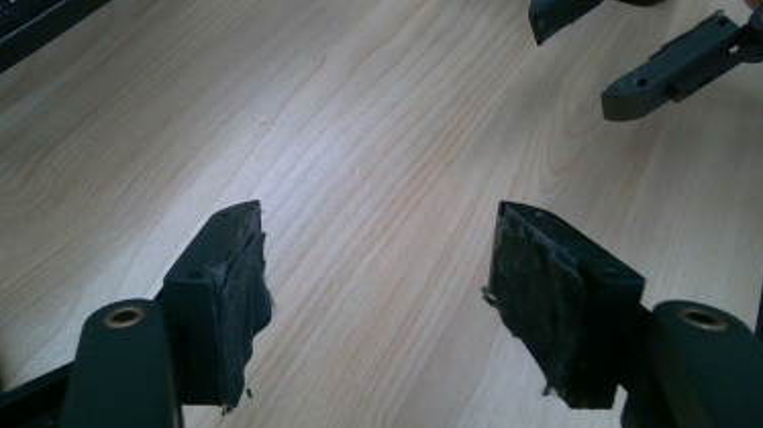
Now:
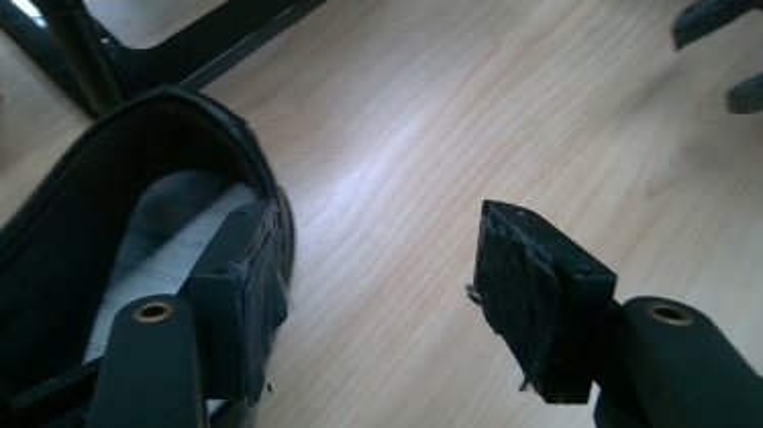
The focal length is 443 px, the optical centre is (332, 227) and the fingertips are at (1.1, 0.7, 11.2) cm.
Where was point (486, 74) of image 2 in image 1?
[308, 98]
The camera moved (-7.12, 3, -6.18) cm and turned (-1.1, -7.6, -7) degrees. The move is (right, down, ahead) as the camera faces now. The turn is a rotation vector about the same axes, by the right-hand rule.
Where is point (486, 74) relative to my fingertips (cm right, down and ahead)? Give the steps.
Match in image 1: (308, 98)
Lens distortion: small
Without the rotation = (308, 98) rotated by (1.1, 7.6, 7) degrees = (383, 90)
Shift in x = 383 - 486 = -103 px
Pixels from centre = 383 - 332 = 51 px
Depth = (focal length * move right - pixels from centre * move ahead) / shift = (443 * (-7.12) - 51 * (-6.18)) / (-103) = (-3154.16 - (-315.18)) / (-103) = -2838.98 / (-103) = 27.6 cm
Right of the camera = (x - centre x) * depth / focal length = (486 - 332) * 27.6 / 443 = 9.6 cm
Down from the camera = (y - centre y) * depth / focal length = (74 - 227) * 27.6 / 443 = -9.5 cm
Offset = (right, down, depth) - fingertips = (9.6, -9.5, 27.6) - (1.1, 0.7, 11.2) = (8.5, -10.2, 16.4) cm
Between the fingers? no
